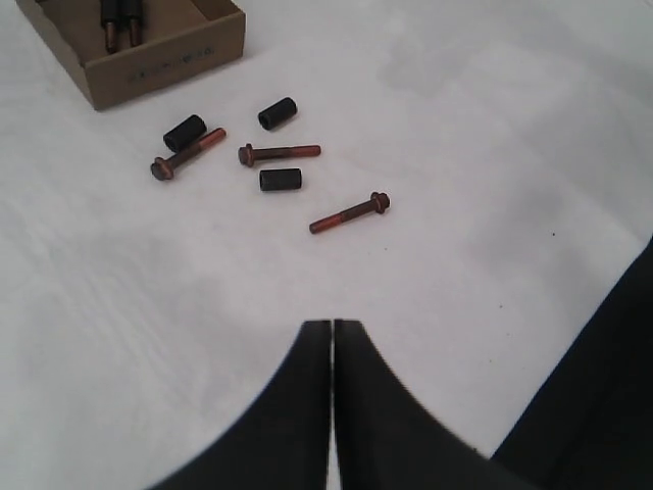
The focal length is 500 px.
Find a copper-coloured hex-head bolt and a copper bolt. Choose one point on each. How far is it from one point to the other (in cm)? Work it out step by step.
Copper-coloured hex-head bolt: pixel (248, 155), depth ~ 42.3 cm
Copper bolt: pixel (164, 167), depth ~ 40.1 cm
Difference in the image plane ~ 6.4 cm
Depth difference = 42.3 - 40.1 = 2.2 cm
Distance = sqrt(difference in the image plane**2 + depth difference**2) = sqrt(6.4**2 + 2.2**2) = 6.8 cm
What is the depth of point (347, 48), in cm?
53.0
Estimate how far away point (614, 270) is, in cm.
45.1
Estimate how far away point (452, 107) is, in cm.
51.5
